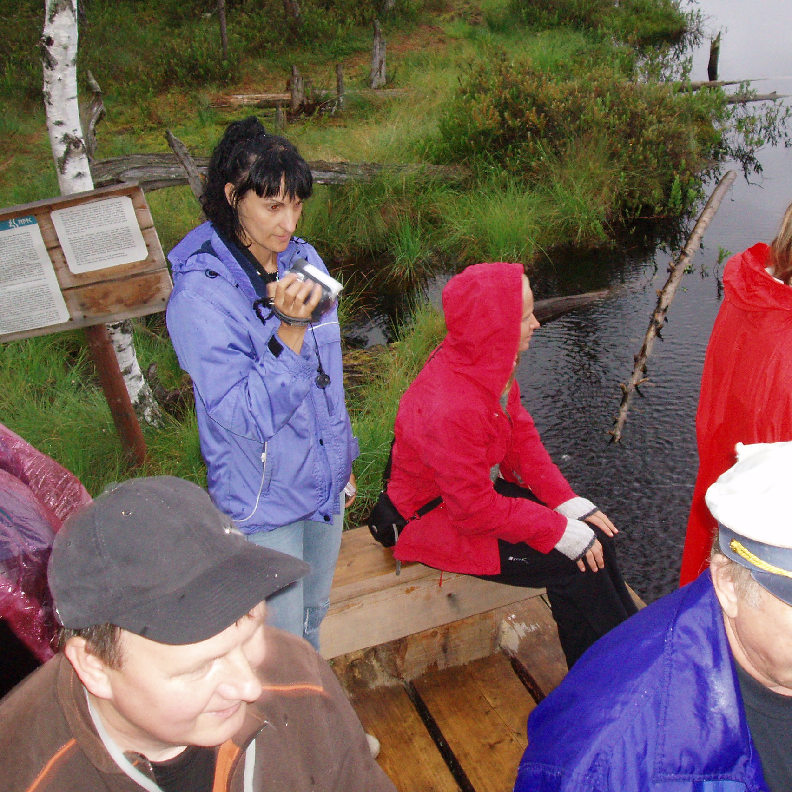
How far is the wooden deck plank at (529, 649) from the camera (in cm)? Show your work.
Edges: (514, 603), (548, 694)
Real size ≈ 38.0 cm
Apparent size = √((548 − 514)² + (694 − 603)²) = 97 px
Focal length ≈ 740 px
Depth = focal length × real size ÷ apparent size = 740 × 38.0 ÷ 97 = 289.9 cm
